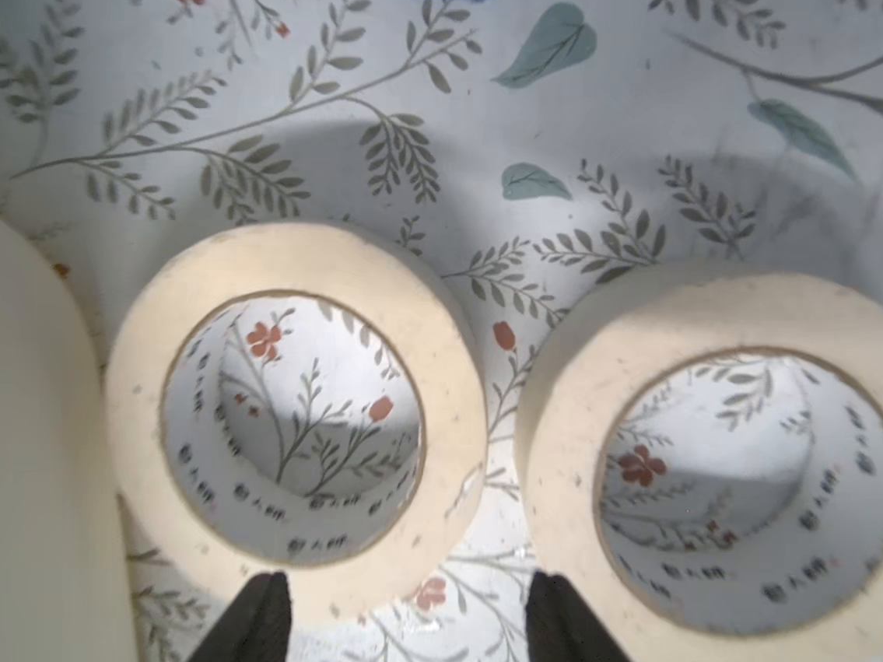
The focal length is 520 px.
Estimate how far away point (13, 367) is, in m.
0.14
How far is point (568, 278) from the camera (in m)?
0.17
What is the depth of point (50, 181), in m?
0.19
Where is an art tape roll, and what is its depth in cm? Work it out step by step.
Location: (355, 544)
Opposite edges: (271, 224), (323, 621)
Span in the image = sqrt((323 - 271)^2 + (621 - 224)^2) = 400 px
Actual span ≈ 11.5 cm
Distance from the camera = focal length * actual span / span in the image = 520 * 11.5 / 400 = 14.9 cm
